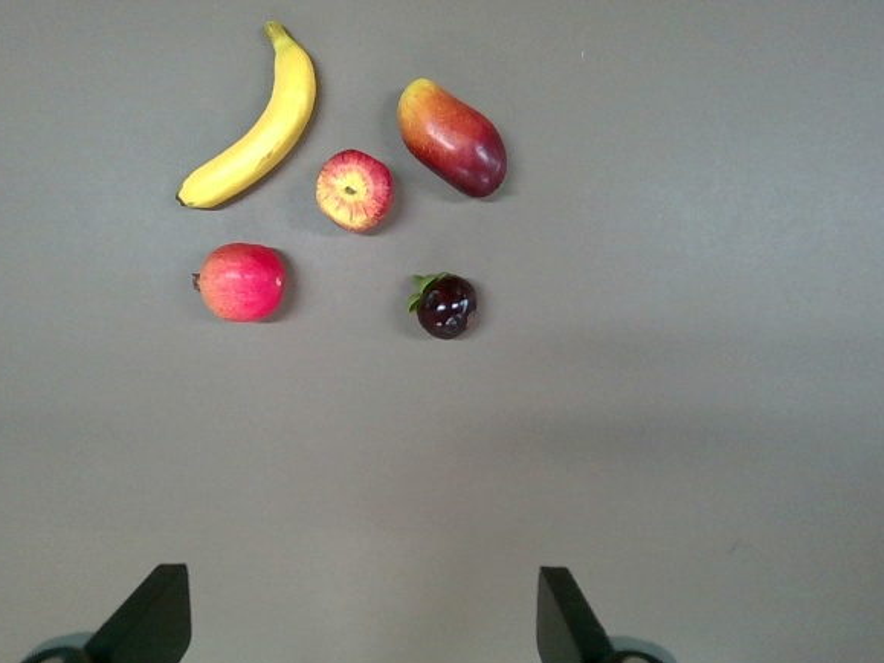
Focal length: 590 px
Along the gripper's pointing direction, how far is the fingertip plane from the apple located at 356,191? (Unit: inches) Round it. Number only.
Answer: 15
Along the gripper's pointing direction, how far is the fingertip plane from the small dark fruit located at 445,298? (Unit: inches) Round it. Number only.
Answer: 16
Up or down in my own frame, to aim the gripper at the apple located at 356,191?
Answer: up
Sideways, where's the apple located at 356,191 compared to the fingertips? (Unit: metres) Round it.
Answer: left 0.03
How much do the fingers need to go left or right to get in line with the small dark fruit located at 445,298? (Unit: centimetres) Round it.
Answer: right 5
